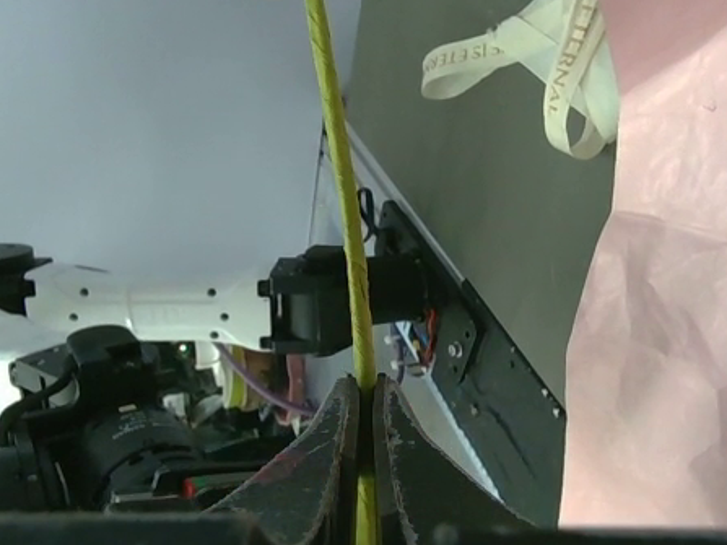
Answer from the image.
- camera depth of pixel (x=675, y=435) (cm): 31
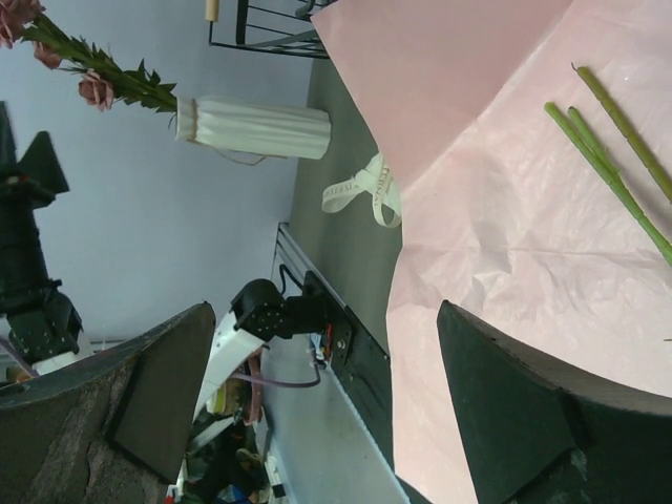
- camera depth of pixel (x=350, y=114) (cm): 62
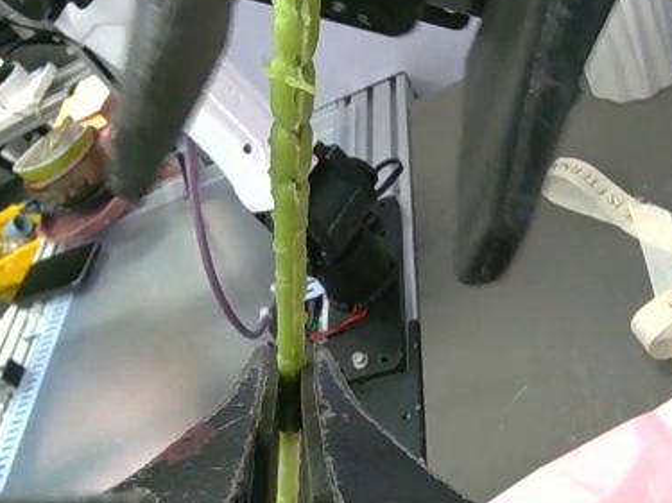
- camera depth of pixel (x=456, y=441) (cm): 50
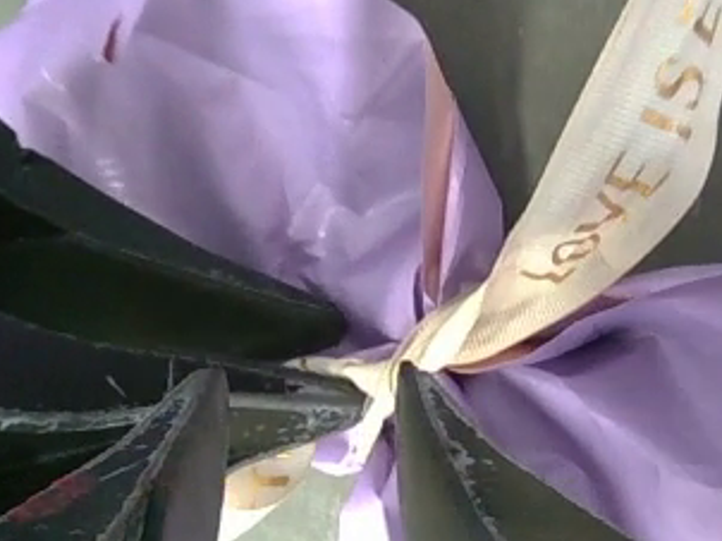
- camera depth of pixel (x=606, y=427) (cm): 17
